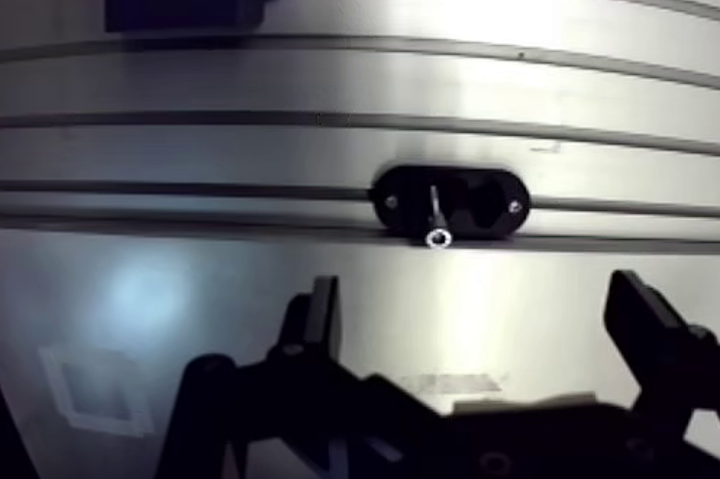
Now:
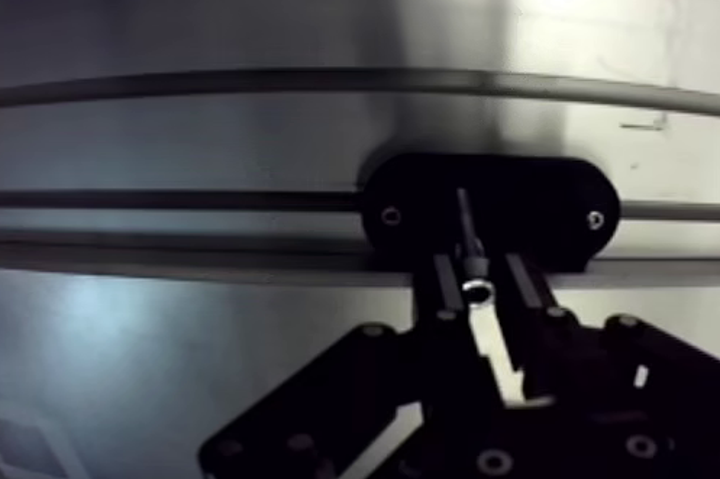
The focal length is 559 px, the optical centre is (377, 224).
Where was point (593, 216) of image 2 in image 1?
[514, 204]
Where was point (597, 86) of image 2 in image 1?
[515, 126]
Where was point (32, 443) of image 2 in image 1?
[106, 386]
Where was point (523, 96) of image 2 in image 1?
[471, 132]
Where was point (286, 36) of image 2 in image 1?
[334, 94]
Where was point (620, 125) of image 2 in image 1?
[530, 149]
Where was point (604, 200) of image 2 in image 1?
[520, 195]
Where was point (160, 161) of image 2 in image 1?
[249, 166]
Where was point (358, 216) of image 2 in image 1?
[371, 204]
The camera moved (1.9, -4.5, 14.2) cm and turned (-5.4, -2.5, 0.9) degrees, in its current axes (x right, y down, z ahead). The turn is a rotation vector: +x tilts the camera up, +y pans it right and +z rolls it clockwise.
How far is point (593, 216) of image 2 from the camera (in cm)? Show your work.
Match in image 1: (514, 204)
Lens distortion: too large to triangulate
Estimated depth ≈ 20.9 cm
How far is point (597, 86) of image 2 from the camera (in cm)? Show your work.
Match in image 1: (515, 126)
Lens distortion: too large to triangulate
Estimated depth ≈ 19.6 cm
